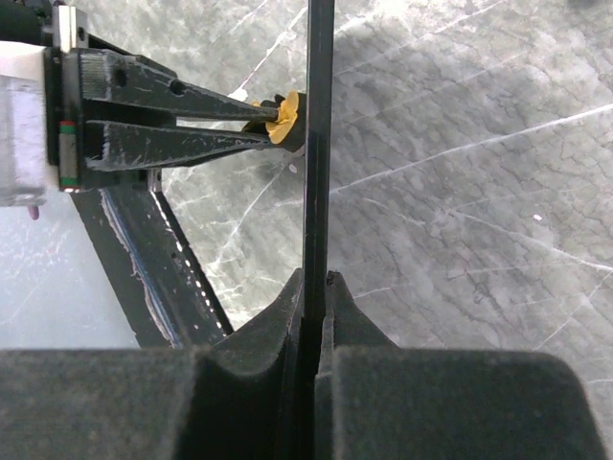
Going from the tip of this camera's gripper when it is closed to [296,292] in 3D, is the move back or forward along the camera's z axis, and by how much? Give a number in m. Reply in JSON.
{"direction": "back", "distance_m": 0.033}

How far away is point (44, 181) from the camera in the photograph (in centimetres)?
14.8

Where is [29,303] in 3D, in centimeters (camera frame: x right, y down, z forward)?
(-36.7, 9.7, 57.5)

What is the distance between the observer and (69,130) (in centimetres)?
19.0

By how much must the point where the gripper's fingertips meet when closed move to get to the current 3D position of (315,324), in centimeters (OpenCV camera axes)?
(-0.3, 0.4, -5.2)

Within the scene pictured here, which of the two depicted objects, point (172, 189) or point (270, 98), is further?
point (172, 189)

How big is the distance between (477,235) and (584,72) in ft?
0.34

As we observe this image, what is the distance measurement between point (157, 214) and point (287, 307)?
0.34 meters

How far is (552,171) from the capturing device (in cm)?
21.8

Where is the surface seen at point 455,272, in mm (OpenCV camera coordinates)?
(93, 26, 252)

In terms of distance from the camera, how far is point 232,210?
0.35 meters

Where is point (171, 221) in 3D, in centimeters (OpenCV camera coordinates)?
(-12.6, -0.8, 40.1)

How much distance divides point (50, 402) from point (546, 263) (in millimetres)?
245

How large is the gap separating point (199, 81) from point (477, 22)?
23.1cm

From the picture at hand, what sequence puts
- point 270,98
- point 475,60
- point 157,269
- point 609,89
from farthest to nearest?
point 157,269, point 270,98, point 475,60, point 609,89

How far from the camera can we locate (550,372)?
3.1cm

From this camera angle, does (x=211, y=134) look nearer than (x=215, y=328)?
Yes

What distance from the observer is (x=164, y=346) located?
1.356ft

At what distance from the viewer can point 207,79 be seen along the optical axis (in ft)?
1.18

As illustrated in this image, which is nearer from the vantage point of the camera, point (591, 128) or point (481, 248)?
point (591, 128)

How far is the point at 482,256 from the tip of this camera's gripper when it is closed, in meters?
0.14

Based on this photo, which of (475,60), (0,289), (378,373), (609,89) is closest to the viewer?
(378,373)

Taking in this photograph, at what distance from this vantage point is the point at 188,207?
1.265ft

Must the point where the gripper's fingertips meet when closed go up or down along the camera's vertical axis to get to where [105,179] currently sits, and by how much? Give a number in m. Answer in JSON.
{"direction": "up", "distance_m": 0.042}

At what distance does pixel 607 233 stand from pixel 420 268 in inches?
4.16

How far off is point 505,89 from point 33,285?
0.60m

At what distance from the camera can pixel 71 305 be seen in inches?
20.20
